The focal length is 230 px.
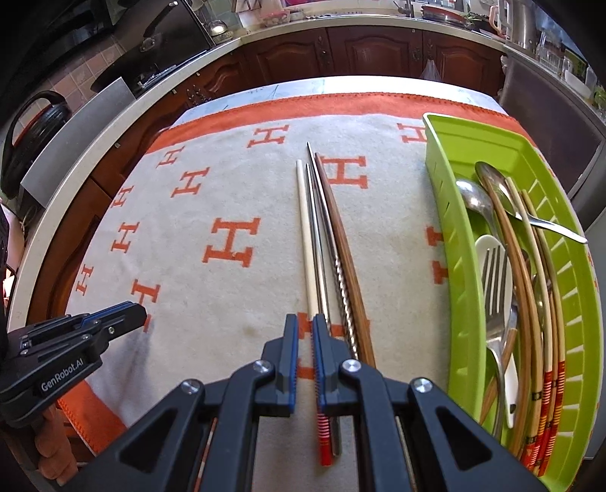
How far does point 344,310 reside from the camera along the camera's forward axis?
13.4 centimetres

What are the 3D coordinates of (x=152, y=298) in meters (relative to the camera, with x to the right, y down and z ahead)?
(-0.136, 0.034, 0.174)

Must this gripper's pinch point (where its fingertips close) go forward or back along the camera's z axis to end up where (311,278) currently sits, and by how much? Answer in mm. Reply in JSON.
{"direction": "forward", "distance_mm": 19}

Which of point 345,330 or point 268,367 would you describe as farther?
point 345,330

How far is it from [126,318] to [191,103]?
0.661 meters

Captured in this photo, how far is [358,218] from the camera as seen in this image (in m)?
0.166

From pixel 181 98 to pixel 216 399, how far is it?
2.344 ft

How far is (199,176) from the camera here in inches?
9.45

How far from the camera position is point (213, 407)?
0.063m

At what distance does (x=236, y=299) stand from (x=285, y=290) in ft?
0.121

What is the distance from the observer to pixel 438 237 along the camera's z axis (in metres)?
0.145

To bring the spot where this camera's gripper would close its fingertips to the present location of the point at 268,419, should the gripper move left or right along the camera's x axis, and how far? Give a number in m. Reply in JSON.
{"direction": "left", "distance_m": 0.023}

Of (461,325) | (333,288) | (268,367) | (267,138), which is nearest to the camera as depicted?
(268,367)

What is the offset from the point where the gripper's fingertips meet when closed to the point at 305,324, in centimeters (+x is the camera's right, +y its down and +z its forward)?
(0.0, 0.3, 1.0)

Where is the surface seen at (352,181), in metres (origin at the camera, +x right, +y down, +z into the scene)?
(0.041, -0.067, 0.184)

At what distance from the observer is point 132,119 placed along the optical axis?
33.3cm

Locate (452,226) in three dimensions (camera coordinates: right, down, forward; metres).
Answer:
(0.092, -0.022, 0.121)

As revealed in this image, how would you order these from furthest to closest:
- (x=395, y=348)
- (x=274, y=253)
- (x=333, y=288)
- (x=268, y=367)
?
1. (x=274, y=253)
2. (x=333, y=288)
3. (x=395, y=348)
4. (x=268, y=367)

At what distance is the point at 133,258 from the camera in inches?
8.08

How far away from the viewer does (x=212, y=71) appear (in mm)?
538

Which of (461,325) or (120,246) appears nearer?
(461,325)

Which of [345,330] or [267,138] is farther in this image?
[267,138]

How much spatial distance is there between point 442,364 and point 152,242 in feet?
0.895

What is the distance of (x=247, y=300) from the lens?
155 mm

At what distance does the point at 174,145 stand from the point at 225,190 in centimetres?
21.1

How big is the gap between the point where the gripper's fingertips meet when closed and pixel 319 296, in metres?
0.021

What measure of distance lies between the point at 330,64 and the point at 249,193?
34.36 inches
